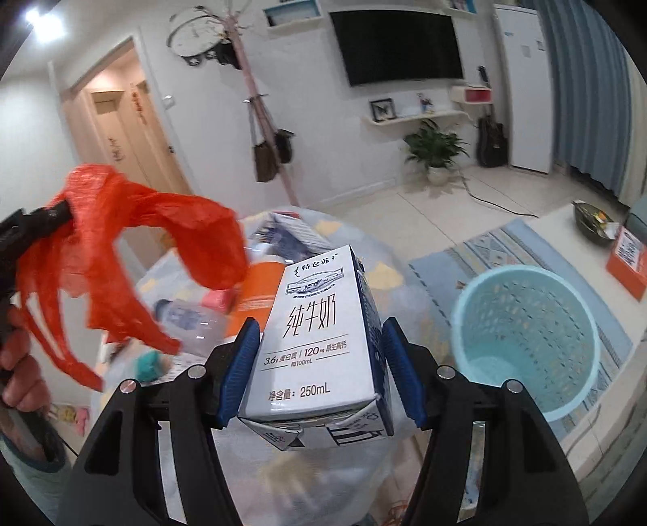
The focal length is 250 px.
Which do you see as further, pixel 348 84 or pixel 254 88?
pixel 348 84

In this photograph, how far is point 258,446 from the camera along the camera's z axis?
0.612 ft

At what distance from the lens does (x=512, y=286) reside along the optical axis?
0.351 metres

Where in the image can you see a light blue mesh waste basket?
(526, 344)

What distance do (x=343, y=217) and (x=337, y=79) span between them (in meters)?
1.060

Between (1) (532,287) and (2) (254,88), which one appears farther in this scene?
(2) (254,88)

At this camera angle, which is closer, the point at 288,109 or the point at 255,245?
the point at 255,245

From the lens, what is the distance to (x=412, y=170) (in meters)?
1.968

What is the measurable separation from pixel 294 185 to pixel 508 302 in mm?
1747

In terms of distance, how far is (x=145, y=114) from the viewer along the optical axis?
219.9cm

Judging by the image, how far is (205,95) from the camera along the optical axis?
1295 mm

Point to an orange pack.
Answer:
[259, 291]

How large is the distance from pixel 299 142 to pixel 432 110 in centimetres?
115.1

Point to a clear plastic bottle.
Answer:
(190,320)

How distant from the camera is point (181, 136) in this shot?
1435 mm

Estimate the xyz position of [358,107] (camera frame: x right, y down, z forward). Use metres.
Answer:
(0.262, -1.152, 1.581)

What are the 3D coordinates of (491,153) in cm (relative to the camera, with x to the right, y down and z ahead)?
(163.9, -107.2, 186.0)

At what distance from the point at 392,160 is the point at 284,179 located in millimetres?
924

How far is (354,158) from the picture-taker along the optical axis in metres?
1.825

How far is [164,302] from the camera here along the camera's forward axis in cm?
31.6
